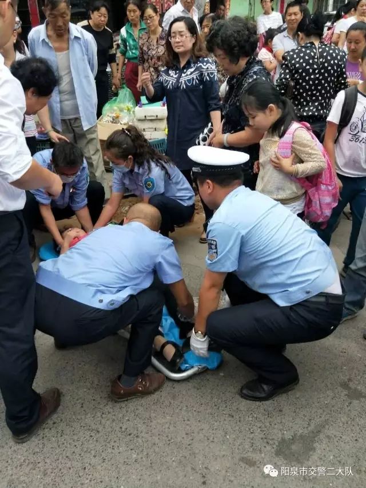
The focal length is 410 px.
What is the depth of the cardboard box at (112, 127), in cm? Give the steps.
Opposite edges: (97, 124), (128, 124)
Actual span ≈ 35.7 cm
Span in the image = 128 - 97 = 31 px
Distance from the camera = focal length · actual span / span in the image = 410 · 35.7 / 31 = 472.2 cm
